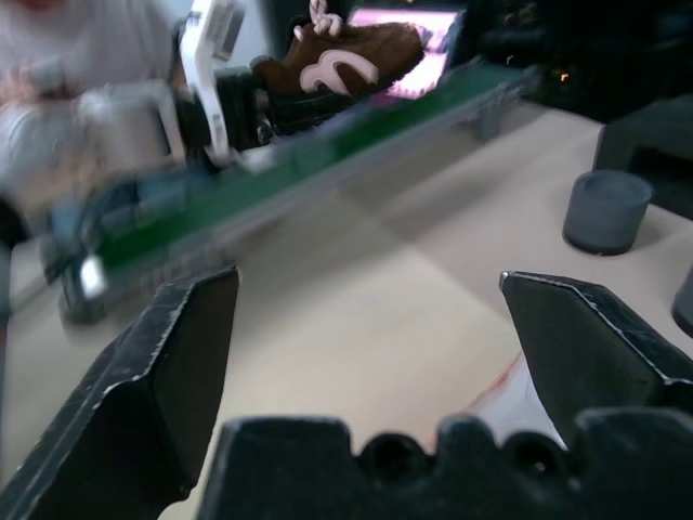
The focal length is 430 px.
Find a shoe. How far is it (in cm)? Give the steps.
Location: (357, 64)
Endpoints: (263, 60), (420, 60)
Apparent size = 420 - 263 = 157 px
Physical size ~ 12.2 cm
Depth = focal length * physical size / apparent size = 430 * 12.2 / 157 = 33.4 cm
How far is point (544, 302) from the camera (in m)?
0.087
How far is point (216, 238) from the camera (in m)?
0.369
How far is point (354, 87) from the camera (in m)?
0.331
